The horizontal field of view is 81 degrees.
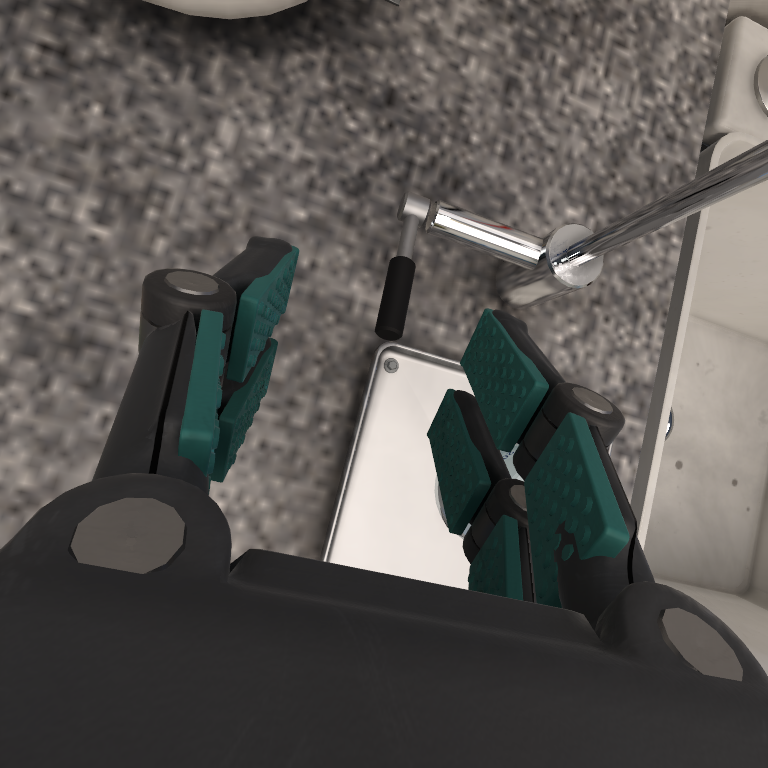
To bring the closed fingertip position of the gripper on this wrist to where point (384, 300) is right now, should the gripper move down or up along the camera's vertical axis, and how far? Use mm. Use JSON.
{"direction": "up", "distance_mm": 37}

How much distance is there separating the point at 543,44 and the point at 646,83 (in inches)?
3.37

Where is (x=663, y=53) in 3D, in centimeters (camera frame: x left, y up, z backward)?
(-20.9, 24.7, -33.2)

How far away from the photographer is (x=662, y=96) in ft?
1.085

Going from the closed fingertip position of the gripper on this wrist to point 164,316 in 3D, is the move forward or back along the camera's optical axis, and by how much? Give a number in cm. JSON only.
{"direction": "back", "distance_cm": 5.3}

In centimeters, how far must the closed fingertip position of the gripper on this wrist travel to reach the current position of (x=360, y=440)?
14.4

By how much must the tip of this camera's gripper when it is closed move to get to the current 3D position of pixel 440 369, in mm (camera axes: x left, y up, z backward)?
(-40, 7, -152)

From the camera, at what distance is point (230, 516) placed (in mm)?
253

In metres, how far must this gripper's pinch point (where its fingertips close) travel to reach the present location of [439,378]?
0.156

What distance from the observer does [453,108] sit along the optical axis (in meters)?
0.293

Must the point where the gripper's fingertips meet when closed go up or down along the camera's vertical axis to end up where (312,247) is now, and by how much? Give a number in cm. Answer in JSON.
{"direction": "up", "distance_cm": 8.0}

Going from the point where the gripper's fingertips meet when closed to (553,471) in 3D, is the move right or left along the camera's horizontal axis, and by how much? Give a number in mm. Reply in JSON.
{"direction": "right", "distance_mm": 36}

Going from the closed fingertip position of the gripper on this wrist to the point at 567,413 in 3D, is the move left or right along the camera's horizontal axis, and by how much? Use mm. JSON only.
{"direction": "right", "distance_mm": 41}

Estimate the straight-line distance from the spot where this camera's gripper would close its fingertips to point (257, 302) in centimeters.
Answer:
4.9

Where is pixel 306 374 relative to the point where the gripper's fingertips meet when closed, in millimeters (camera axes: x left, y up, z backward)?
(42, 3, -136)

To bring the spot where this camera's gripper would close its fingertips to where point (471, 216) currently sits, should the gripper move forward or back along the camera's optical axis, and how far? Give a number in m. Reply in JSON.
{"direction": "forward", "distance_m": 0.105}

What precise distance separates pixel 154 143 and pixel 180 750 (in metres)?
0.300

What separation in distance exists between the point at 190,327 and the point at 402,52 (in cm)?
30.0

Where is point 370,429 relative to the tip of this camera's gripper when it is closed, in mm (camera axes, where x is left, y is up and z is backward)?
(4, -30, -141)

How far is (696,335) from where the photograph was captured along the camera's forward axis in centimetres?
75.9
